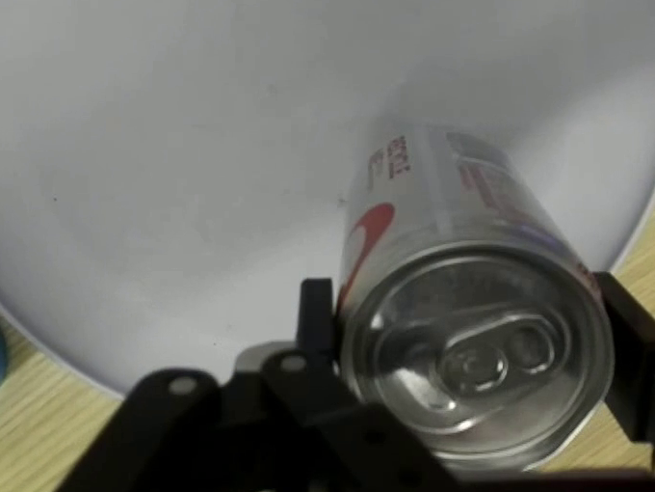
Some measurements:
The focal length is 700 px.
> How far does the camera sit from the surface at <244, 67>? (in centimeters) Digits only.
24.4
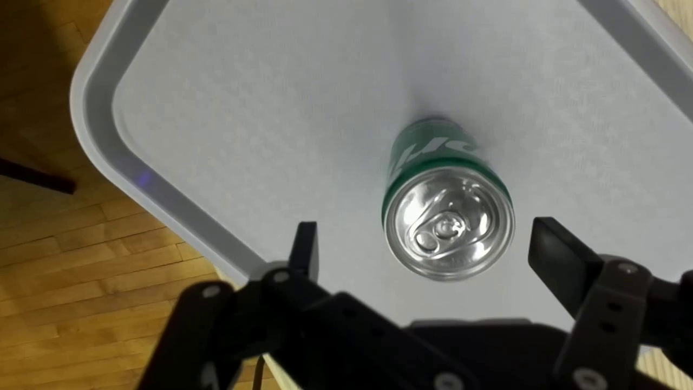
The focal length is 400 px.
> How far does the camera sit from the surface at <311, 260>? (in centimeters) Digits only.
12.7
